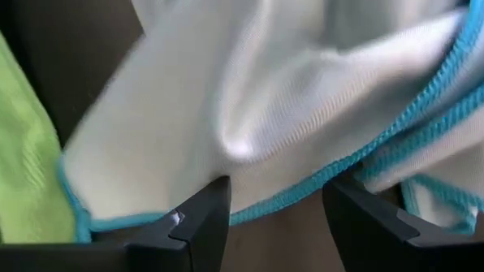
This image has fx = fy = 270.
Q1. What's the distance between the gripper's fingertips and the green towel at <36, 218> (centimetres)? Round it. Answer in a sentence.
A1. I'd put it at 12 cm.

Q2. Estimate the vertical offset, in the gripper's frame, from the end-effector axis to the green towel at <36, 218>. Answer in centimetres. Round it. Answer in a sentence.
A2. The gripper should go 2 cm down.

